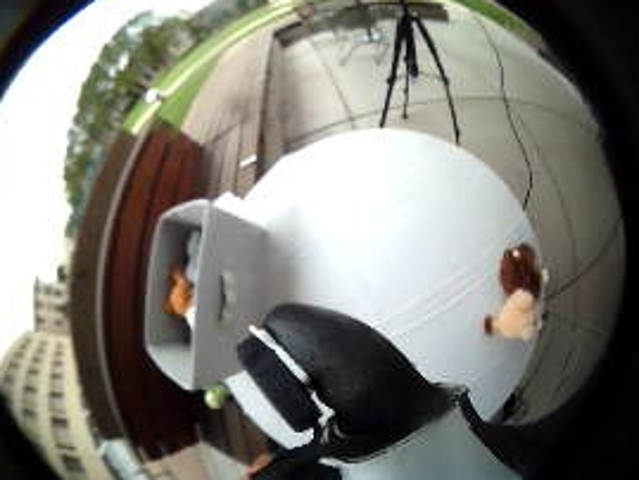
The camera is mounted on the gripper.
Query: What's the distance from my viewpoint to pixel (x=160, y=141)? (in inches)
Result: 36.0
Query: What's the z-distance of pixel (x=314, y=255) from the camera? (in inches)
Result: 14.0
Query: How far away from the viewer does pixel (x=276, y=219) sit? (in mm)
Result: 403
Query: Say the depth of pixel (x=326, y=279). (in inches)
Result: 13.3
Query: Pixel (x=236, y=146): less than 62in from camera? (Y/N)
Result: Y.
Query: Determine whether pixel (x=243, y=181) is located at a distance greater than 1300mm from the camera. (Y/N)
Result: N.
